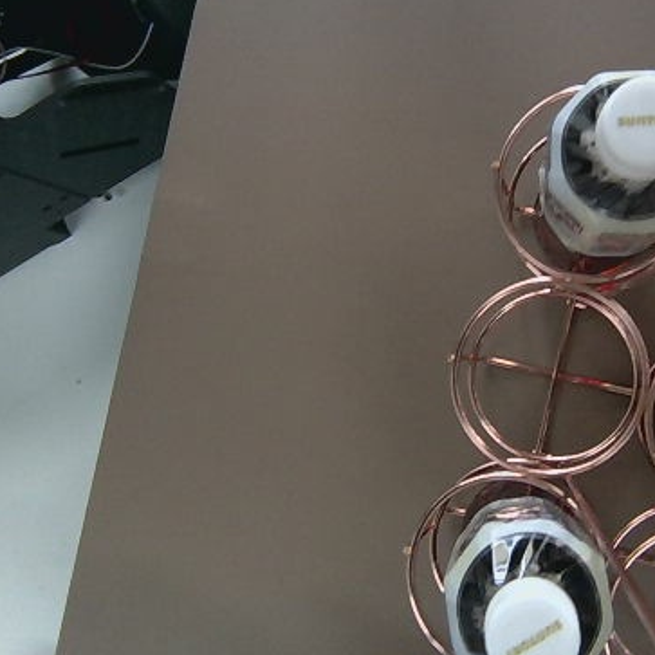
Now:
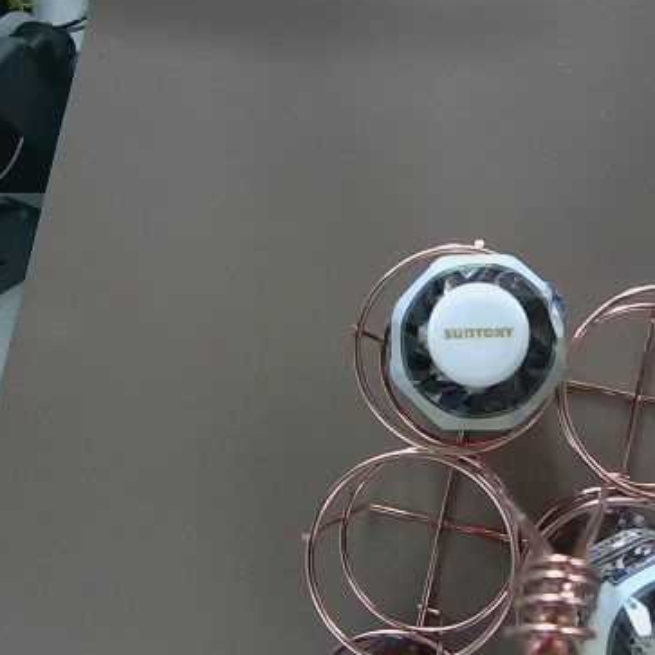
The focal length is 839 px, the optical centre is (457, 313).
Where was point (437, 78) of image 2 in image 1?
out of view
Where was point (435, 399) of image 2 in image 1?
[593, 203]
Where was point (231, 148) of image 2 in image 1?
[356, 25]
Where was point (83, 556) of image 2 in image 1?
[222, 404]
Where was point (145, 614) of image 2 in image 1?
[280, 456]
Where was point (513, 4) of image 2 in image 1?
out of view
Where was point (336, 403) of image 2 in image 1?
[456, 264]
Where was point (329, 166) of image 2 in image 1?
[449, 41]
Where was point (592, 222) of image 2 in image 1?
out of view
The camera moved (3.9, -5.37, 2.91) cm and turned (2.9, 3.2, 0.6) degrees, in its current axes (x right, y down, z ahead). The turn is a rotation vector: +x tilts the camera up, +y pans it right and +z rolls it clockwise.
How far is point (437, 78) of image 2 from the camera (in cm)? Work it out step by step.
Same point in image 1: out of view, so can't triangulate
Estimated depth ~ 48.3 cm
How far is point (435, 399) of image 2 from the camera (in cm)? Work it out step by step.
Same point in image 1: (593, 203)
Lens distortion: small
Without the rotation = (593, 203) rotated by (-2.9, -3.2, -0.6) degrees = (544, 245)
Shift in y = 245 - 399 = -154 px
Pixels from centre = 245 - 313 = -68 px
Depth = (focal length * move down - pixels from centre * move ahead) / shift = (839 * (-5.37) - (-68) * 2.91) / (-154) = (-4505.43 - (-197.88)) / (-154) = -4307.55 / (-154) = 28.0 cm
